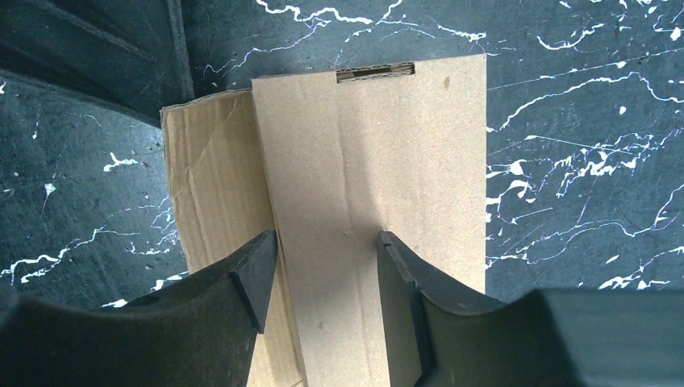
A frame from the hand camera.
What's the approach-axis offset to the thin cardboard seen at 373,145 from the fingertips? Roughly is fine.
2 cm
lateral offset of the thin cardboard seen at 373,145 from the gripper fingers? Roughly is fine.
Right: 2 cm
